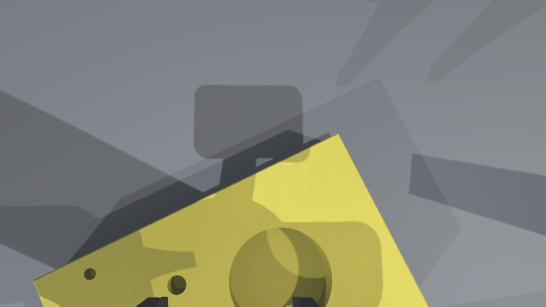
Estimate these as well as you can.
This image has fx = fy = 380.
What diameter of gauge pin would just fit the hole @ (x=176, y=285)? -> around 7 millimetres
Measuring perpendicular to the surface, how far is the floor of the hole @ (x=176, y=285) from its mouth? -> around 13 millimetres
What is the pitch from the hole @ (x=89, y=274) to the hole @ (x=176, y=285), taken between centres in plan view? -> around 33 millimetres
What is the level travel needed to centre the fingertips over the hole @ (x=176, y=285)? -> around 22 millimetres
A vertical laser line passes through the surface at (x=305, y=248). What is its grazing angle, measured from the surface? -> around 90 deg
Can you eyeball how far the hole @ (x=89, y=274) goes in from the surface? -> around 6 millimetres
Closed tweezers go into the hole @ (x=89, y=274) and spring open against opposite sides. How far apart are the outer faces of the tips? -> around 4 millimetres
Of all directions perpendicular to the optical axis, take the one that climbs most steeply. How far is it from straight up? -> around 80 deg
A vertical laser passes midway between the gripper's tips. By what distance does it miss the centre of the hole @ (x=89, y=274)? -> around 55 millimetres
